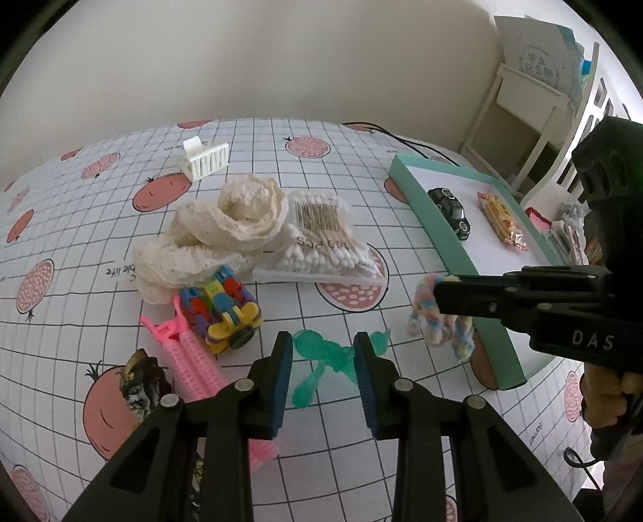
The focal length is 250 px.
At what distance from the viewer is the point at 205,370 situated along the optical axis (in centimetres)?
10.9

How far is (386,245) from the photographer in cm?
21.8

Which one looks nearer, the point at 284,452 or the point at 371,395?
the point at 371,395

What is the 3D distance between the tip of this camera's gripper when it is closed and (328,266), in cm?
5.3

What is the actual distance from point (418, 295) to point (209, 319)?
11.4cm

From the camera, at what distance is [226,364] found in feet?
0.439

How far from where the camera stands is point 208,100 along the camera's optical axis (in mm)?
348

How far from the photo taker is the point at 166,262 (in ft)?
0.401

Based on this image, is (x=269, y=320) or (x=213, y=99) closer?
(x=269, y=320)

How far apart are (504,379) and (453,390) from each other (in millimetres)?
50

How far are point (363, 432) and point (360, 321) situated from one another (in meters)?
0.076

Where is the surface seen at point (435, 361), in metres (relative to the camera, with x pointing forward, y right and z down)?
(0.158, 0.084, 0.064)

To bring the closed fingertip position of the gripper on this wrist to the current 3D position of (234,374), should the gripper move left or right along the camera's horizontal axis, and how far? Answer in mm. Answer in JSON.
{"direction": "left", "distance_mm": 51}

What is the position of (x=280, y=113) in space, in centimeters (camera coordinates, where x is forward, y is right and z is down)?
(41.2, -8.0, -32.0)

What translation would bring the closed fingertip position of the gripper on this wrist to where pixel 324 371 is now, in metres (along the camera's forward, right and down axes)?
(0.013, 0.003, 0.025)

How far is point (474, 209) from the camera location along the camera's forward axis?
29.7 cm

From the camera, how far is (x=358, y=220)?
9.09 inches

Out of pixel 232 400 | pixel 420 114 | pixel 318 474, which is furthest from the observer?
pixel 420 114

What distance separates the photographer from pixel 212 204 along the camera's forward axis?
142 mm

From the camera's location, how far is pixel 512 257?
0.256 metres

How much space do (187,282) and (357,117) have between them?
492 millimetres

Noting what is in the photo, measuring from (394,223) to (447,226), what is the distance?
0.180ft

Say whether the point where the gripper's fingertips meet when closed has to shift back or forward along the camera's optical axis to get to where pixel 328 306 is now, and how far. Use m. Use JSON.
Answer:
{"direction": "forward", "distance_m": 0.040}

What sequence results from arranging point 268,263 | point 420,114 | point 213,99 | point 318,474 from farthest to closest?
point 420,114, point 213,99, point 268,263, point 318,474

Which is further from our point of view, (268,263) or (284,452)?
(268,263)

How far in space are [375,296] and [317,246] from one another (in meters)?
0.059

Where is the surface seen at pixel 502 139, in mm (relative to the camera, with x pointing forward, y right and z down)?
(489, 529, -391)
